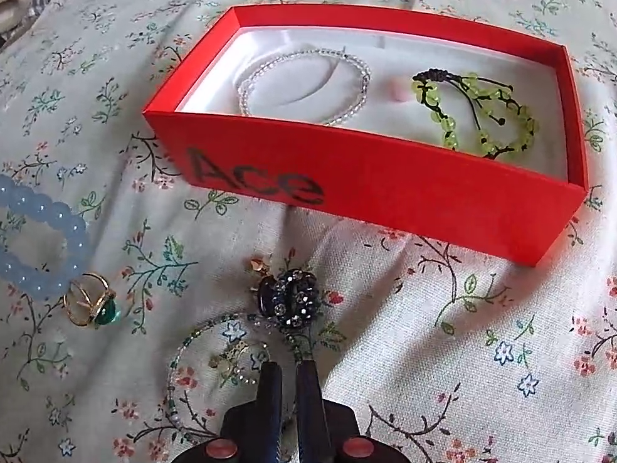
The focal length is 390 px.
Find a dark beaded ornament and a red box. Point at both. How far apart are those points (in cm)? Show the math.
Dark beaded ornament: at (286, 298), depth ~ 15.2 cm
Red box: at (407, 185), depth ~ 13.4 cm
Gap across the image ~ 6.1 cm
Depth gap = 15.2 - 13.4 = 1.8 cm
Distance = sqrt(gap across the image**2 + depth gap**2) = sqrt(6.1**2 + 1.8**2) = 6.4 cm
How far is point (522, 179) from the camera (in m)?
0.104
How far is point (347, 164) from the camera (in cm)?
13.7
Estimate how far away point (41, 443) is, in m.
0.151
